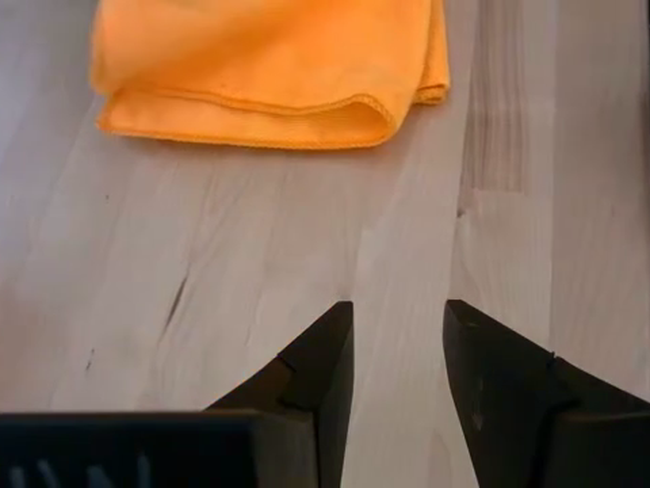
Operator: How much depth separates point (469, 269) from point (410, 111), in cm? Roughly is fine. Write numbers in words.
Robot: four centimetres
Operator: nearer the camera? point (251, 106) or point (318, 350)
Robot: point (318, 350)
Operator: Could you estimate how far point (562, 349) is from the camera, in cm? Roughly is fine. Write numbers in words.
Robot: nineteen centimetres
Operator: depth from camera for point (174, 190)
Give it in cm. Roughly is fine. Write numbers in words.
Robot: twenty-five centimetres
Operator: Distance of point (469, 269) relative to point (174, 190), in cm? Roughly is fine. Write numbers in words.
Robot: seventeen centimetres
